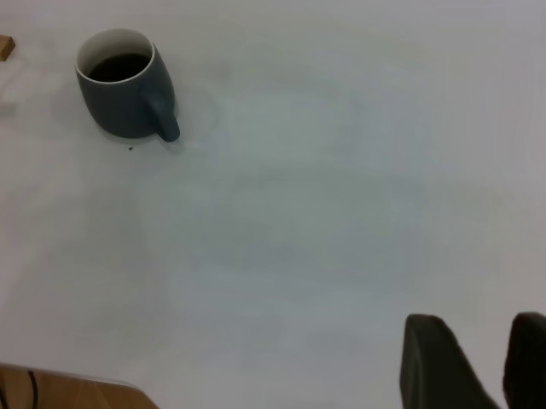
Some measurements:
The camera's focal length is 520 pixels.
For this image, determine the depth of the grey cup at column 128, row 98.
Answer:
roughly 21 inches
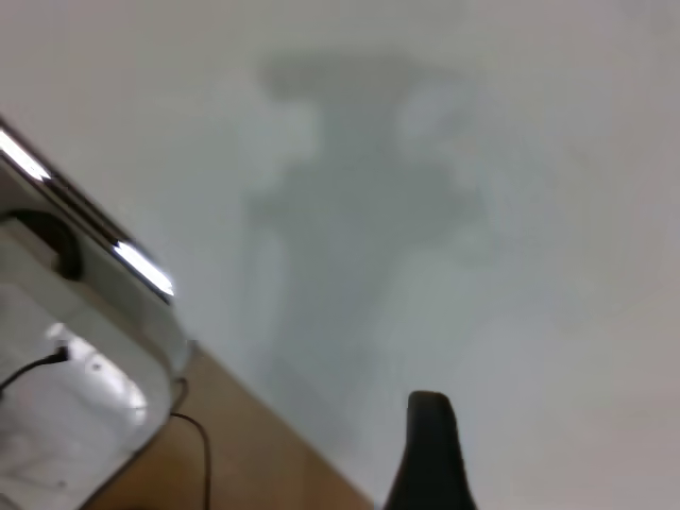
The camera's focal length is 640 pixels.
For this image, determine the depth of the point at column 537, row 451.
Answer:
roughly 21 inches
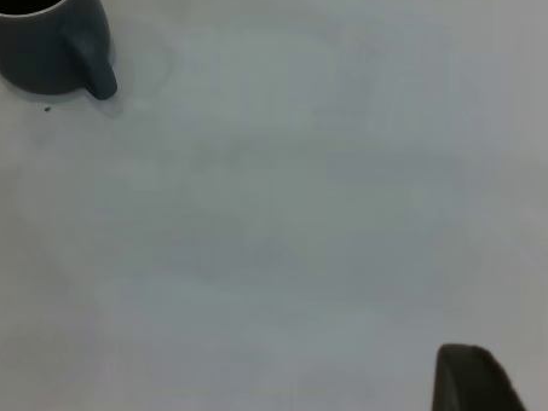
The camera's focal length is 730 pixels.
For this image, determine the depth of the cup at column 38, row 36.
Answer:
roughly 21 inches
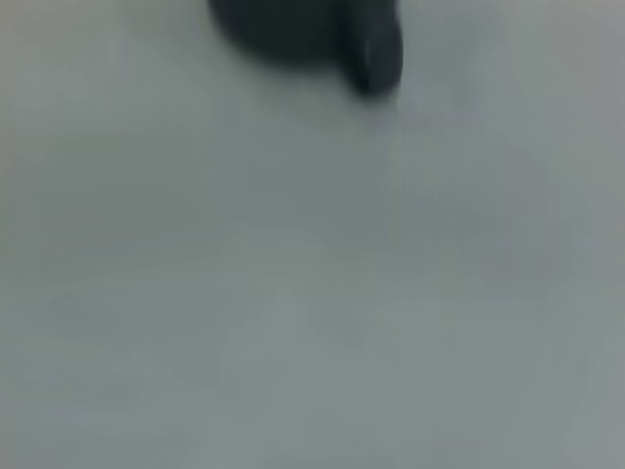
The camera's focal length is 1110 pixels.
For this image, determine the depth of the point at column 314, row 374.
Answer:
roughly 19 inches
